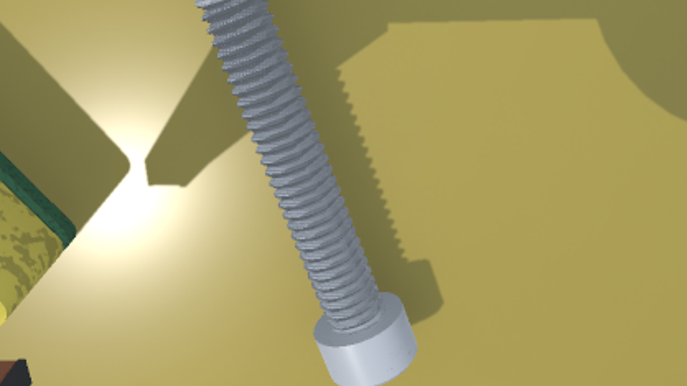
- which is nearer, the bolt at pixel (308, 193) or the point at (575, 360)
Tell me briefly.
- The bolt at pixel (308, 193), it seems.
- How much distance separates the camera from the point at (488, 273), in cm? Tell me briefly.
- Estimated at 16.6 cm.
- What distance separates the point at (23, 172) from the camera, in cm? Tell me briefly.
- Around 16.5 cm.
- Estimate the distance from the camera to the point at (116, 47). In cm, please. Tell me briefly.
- 15.4 cm or so.
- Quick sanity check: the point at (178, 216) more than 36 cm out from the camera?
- No
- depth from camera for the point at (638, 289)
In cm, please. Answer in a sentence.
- I'd estimate 16.5 cm.
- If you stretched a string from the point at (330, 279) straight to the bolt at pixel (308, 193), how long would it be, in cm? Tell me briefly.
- Close to 1.7 cm.
